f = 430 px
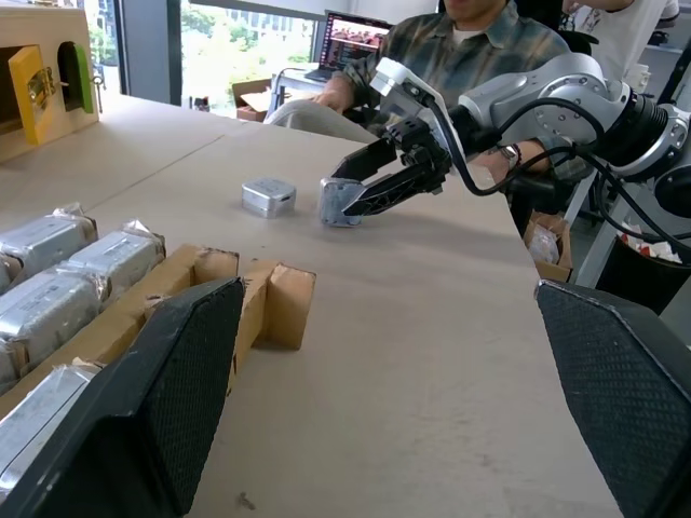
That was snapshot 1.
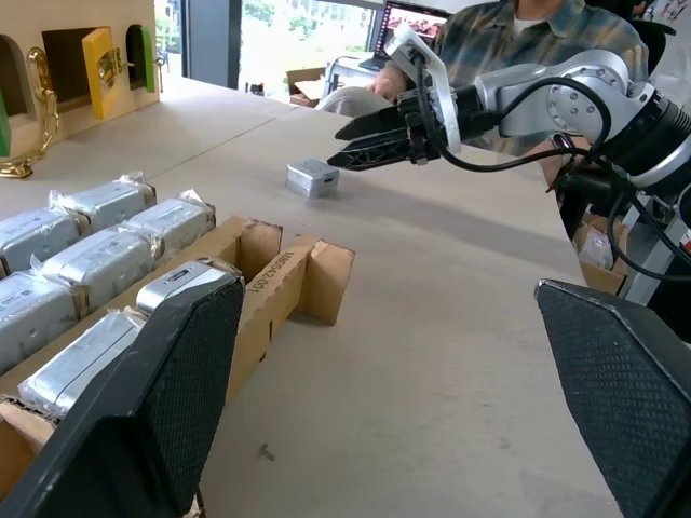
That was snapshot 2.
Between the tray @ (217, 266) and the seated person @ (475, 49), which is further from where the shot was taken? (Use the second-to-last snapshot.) seated person
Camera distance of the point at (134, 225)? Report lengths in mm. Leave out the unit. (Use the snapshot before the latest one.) 252
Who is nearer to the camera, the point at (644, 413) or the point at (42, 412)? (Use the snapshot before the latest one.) point at (644, 413)
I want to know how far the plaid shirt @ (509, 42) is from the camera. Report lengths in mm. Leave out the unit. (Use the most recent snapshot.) 951
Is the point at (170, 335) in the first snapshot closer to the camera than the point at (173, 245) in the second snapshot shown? Yes
